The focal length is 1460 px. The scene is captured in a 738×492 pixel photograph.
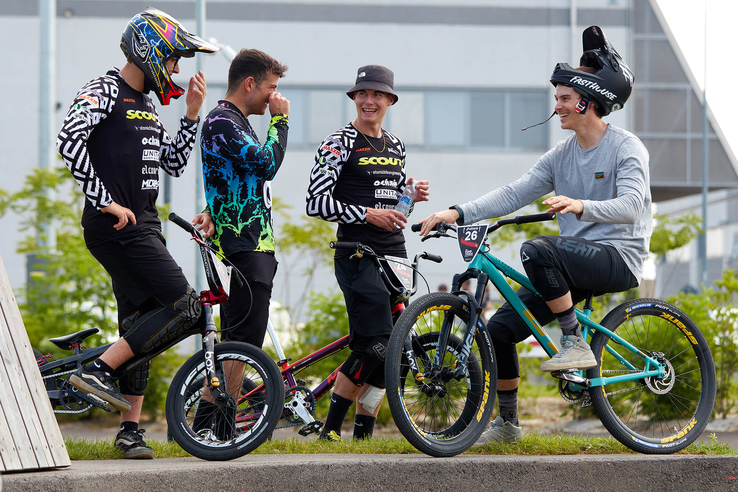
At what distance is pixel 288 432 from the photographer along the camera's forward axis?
15250 millimetres

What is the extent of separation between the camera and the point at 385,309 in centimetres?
886

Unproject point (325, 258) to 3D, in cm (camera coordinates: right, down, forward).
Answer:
(-75, 22, 2545)

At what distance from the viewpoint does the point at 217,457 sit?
7.04 metres

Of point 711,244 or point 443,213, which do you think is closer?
point 443,213

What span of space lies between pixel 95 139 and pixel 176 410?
1446mm

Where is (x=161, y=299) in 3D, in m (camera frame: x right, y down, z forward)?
(-1.05, 0.27, 7.43)

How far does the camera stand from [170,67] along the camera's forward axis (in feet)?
25.3

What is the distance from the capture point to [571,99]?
8.27 meters

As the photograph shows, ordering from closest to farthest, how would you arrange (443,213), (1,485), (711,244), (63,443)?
(1,485) < (63,443) < (443,213) < (711,244)

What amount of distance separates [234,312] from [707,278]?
4459cm

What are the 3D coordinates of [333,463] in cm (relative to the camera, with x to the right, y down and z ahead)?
(-17, 103, 693)

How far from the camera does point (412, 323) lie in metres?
7.18

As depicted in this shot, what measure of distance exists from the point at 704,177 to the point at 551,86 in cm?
627

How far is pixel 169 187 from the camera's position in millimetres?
39500

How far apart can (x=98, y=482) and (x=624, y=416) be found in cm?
956

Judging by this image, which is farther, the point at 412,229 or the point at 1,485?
the point at 412,229

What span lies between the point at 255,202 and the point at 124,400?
1694 millimetres

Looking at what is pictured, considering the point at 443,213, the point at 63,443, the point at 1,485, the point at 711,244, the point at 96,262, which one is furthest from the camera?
the point at 711,244

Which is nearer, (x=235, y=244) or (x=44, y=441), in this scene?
(x=44, y=441)

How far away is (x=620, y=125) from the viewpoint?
4175 cm

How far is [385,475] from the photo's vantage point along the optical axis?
22.8 feet

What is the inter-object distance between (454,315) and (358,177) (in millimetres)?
1783
